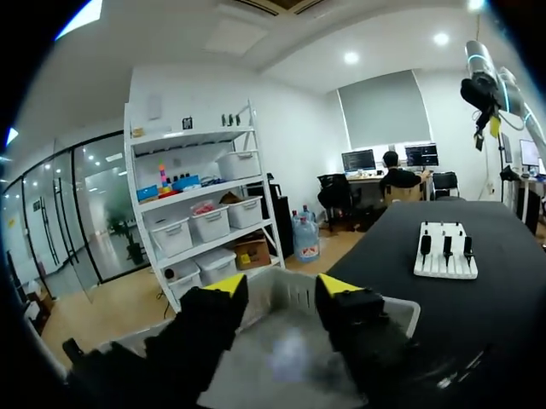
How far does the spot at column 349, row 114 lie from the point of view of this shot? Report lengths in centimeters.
Roughly 289.6 cm.
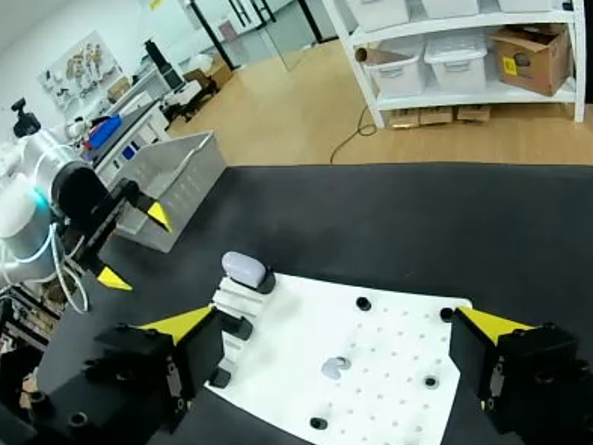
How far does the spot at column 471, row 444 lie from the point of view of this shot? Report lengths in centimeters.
Roughly 17.1 cm.
